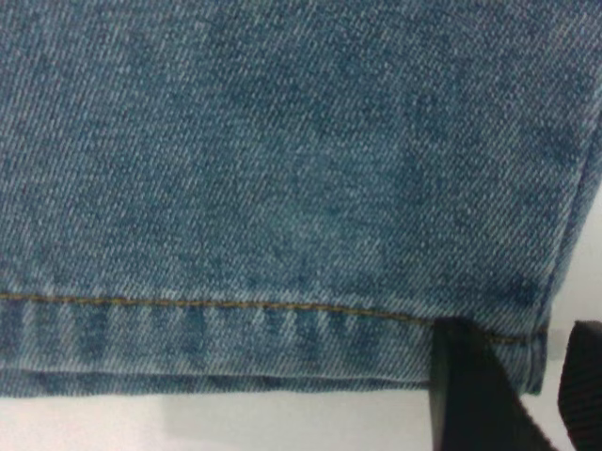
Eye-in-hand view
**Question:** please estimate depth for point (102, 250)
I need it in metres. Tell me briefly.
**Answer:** Relative to the camera, point (102, 250) sits at a depth of 0.123 metres.

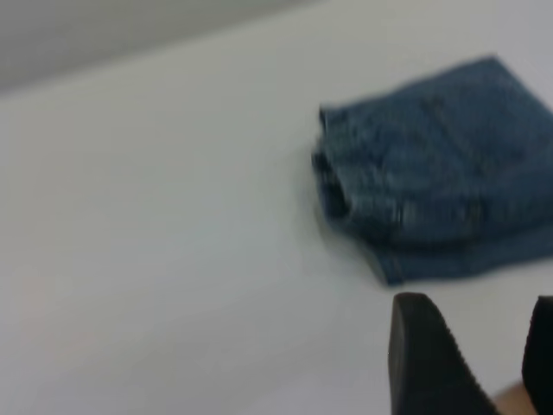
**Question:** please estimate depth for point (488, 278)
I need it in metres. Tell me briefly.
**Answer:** Relative to the camera, point (488, 278) sits at a depth of 0.481 metres.

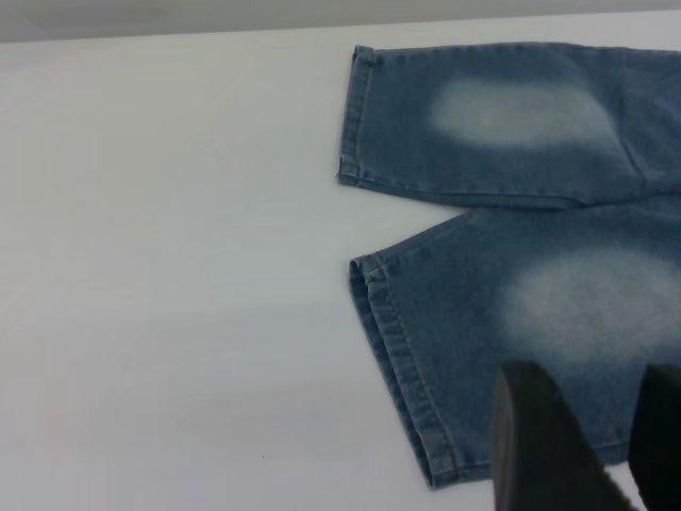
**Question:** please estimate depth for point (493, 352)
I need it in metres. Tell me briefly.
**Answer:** Relative to the camera, point (493, 352) sits at a depth of 0.463 metres.

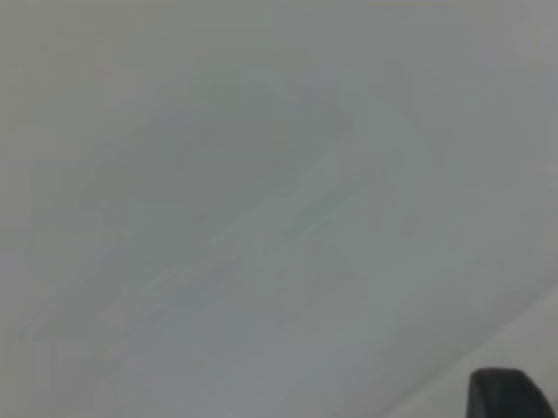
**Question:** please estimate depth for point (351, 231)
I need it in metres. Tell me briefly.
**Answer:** Relative to the camera, point (351, 231) sits at a depth of 0.499 metres.

